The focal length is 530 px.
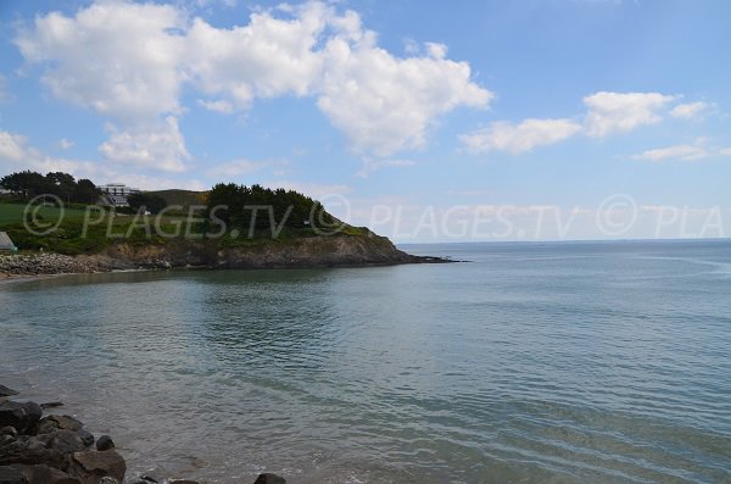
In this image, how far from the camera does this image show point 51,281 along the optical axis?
231 ft

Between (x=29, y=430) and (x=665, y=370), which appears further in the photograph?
(x=665, y=370)

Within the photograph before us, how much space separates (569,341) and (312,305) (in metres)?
22.9

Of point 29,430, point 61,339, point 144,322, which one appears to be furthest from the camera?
point 144,322

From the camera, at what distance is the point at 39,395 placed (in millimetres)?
17875

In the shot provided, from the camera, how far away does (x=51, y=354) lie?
24.5m

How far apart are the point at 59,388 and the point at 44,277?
67.2m

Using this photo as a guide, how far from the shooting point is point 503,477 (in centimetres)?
1164

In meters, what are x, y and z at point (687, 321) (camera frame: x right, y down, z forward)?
(21.47, 5.28, 35.22)

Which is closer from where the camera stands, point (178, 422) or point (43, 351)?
point (178, 422)

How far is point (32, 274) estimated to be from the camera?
255 ft

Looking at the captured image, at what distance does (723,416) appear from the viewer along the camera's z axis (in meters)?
15.5

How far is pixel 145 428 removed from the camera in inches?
576

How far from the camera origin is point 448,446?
43.8 feet

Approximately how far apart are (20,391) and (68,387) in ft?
4.83

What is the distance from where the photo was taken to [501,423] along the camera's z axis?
15.0 m

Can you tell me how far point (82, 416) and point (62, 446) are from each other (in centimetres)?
405

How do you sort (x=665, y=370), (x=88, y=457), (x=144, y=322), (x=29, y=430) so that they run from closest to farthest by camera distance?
(x=88, y=457) → (x=29, y=430) → (x=665, y=370) → (x=144, y=322)

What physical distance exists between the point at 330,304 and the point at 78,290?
97.0 ft

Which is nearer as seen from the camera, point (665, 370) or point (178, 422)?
point (178, 422)

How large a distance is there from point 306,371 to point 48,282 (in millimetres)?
60620

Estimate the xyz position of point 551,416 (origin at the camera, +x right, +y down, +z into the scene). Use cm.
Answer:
(549, 515, 1562)

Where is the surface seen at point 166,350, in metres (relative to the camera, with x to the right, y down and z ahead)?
(-9.64, 5.25, 25.59)
